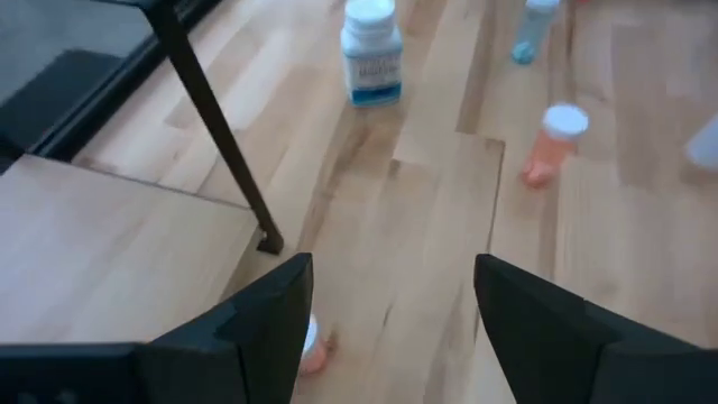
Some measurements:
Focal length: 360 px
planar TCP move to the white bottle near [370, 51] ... 0 cm left, then 7 cm up.
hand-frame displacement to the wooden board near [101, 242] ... 17 cm left, then 4 cm down, then 10 cm forward.
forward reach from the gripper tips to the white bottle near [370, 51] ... 21 cm.
